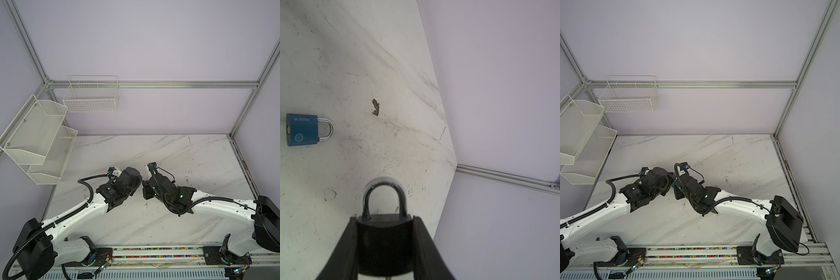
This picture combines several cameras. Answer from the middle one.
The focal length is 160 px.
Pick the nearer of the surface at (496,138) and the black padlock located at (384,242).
Closer: the black padlock located at (384,242)
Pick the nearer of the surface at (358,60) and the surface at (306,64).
Closer: the surface at (306,64)
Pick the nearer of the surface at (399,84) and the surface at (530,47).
Closer: the surface at (399,84)
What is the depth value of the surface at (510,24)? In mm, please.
It's 407 millimetres away.
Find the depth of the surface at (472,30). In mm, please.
Roughly 435 millimetres.
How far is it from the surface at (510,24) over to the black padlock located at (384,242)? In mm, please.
About 491 millimetres apart.
